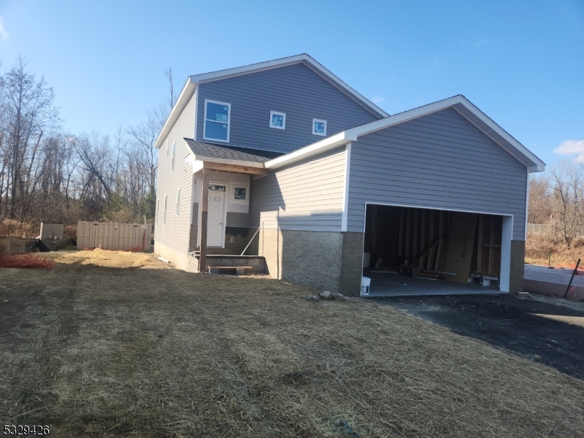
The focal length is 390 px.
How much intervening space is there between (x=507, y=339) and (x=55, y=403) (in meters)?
5.90

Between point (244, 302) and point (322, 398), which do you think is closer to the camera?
point (322, 398)

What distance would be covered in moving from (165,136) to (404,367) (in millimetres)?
18744

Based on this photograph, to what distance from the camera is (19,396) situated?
3.13 m

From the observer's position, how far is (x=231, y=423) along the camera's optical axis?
2.96 metres

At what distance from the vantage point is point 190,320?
601 centimetres

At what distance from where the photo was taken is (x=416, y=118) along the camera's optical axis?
951 cm

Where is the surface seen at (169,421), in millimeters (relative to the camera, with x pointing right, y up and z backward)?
(-906, -1502, -2904)

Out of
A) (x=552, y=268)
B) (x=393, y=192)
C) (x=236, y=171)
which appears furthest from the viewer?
(x=552, y=268)

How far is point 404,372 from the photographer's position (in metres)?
4.21

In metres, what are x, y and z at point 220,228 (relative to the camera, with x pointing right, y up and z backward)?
(-2.49, -0.34, -13.56)

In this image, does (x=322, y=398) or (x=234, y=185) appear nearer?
(x=322, y=398)

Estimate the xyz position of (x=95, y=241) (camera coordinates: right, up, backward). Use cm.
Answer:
(-1117, -131, -2223)

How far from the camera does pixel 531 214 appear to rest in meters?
36.3

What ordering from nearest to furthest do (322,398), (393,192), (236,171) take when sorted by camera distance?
(322,398)
(393,192)
(236,171)

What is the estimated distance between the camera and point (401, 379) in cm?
402

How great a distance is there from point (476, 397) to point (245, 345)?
257 centimetres

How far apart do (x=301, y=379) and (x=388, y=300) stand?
17.8 ft

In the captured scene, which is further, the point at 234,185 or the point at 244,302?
the point at 234,185

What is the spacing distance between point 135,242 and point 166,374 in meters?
20.5

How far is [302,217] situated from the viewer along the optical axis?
10453 millimetres

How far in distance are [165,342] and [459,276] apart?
1051cm

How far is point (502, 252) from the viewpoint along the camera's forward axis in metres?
10.8
